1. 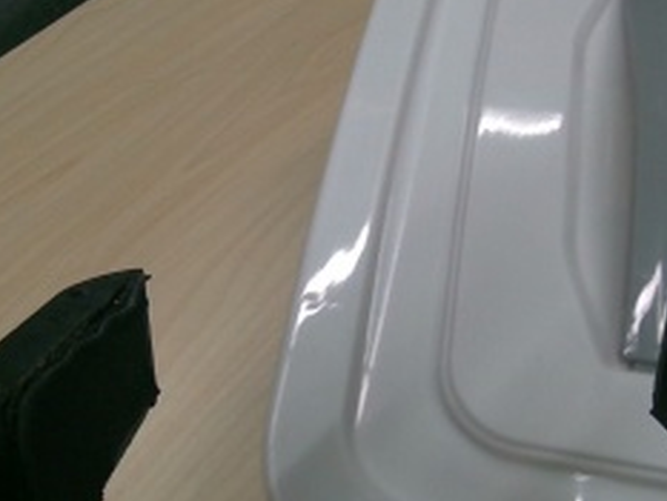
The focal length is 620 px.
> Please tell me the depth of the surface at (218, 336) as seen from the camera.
0.291 meters
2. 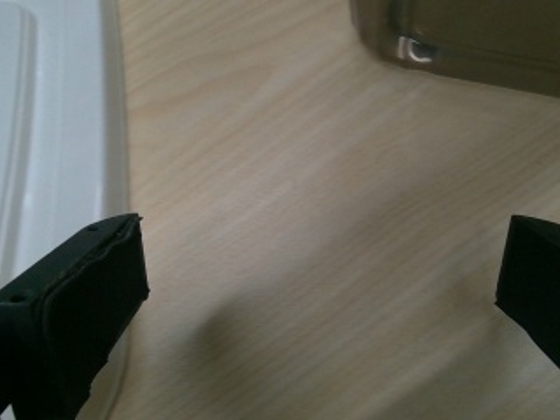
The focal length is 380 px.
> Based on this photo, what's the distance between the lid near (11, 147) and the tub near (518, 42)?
0.204 meters
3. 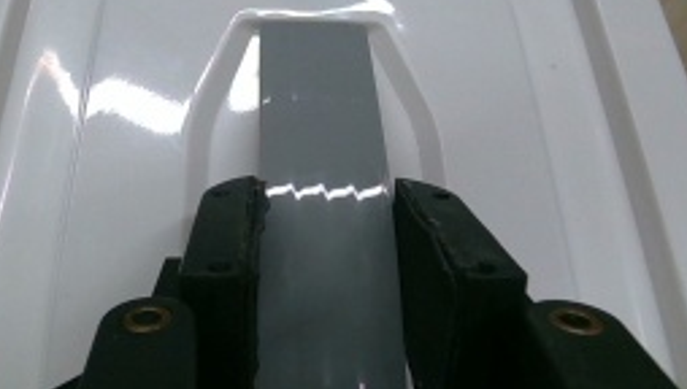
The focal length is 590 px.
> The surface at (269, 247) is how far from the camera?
0.093 meters
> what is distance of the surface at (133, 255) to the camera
0.101 meters
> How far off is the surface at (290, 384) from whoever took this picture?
0.085 meters
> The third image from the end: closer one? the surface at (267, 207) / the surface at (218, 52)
The surface at (267, 207)
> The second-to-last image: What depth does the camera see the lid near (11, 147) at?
0.157 meters
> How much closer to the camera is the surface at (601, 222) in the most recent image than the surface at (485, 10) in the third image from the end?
0.084 meters
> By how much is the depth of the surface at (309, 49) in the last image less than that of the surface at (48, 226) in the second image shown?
0.020 meters
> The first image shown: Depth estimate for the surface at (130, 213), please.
0.334 meters
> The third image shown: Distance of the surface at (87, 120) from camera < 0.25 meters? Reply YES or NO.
YES
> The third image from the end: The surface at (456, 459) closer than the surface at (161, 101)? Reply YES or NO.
YES
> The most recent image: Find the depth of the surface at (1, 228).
0.099 meters
